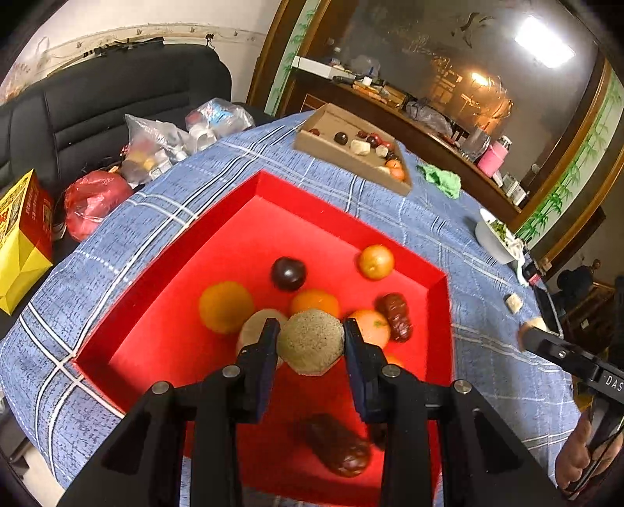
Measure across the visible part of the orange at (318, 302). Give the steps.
Real span ≈ 3.4 cm
Opposite edges: (291, 301), (339, 304)
Span in the image = √((339 - 291)² + (304 - 301)²) = 48 px
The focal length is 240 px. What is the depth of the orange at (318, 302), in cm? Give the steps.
Distance = focal length · real span / span in the image = 240 · 3.4 / 48 = 17.0 cm
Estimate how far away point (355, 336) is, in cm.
10.1
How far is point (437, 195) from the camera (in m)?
0.50
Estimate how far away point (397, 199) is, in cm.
35.7
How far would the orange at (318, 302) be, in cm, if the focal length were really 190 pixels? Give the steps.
Distance = focal length · real span / span in the image = 190 · 3.4 / 48 = 13.5 cm
